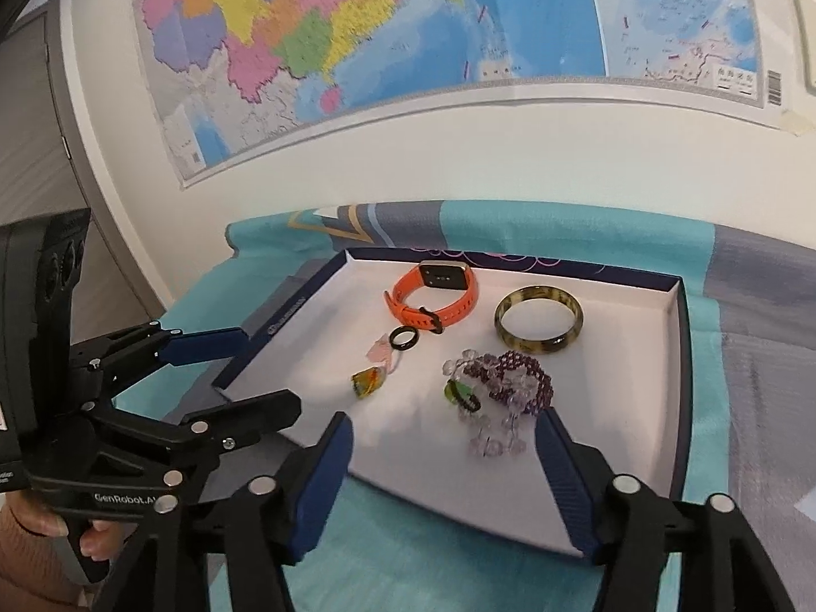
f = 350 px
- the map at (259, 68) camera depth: 30.4 cm.
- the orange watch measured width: 6.8 cm.
